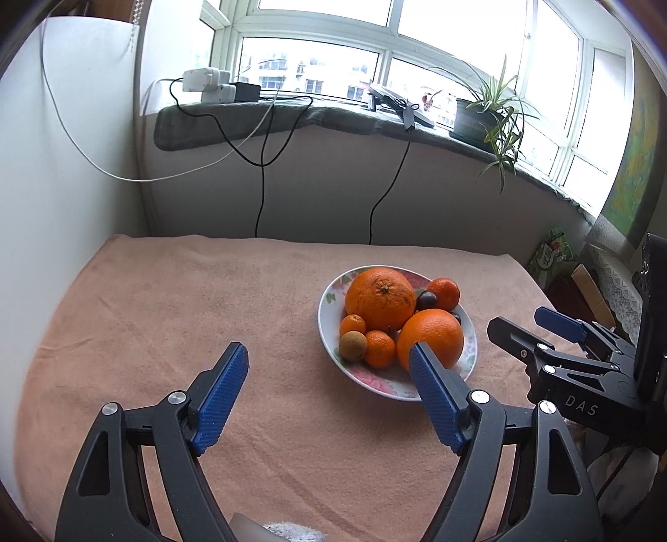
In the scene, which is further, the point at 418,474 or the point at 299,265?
the point at 299,265

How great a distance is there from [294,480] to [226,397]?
0.422ft

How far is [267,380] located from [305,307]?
0.100 metres

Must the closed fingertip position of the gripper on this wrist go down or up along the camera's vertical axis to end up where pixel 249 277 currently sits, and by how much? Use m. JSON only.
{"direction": "up", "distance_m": 0.035}

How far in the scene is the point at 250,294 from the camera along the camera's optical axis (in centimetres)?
29.1

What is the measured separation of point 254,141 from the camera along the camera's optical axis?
397 millimetres

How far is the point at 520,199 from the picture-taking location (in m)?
0.555

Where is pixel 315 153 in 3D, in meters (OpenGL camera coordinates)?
(-0.024, 0.225, -0.429)

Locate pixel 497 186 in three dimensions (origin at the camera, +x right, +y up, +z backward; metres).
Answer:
(0.433, 0.234, -0.523)

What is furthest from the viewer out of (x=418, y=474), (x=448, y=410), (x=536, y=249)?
(x=536, y=249)

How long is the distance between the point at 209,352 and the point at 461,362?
10.04 inches

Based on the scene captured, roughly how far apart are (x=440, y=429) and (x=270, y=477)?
0.150 metres

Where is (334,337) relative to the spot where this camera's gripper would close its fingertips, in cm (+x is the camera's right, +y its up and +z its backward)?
(0.5, -2.2, -10.7)

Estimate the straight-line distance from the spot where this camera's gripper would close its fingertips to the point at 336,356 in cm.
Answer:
9.1

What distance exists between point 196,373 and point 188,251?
0.632 ft

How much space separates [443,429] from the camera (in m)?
0.069

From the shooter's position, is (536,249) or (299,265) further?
(536,249)

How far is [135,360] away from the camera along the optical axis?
19.3 centimetres

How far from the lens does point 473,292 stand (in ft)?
1.181

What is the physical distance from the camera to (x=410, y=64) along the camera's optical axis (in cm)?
88.3

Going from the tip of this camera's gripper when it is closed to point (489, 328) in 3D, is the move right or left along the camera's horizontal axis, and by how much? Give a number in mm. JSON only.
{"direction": "right", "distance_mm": 112}

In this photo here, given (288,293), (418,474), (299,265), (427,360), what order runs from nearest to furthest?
(427,360), (418,474), (288,293), (299,265)

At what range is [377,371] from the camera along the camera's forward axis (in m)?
0.225

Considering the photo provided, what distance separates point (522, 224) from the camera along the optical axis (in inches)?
24.40

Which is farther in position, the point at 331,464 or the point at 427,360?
the point at 331,464

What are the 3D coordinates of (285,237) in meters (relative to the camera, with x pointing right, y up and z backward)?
(-0.090, 0.083, -0.530)

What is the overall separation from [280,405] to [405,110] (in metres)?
0.544
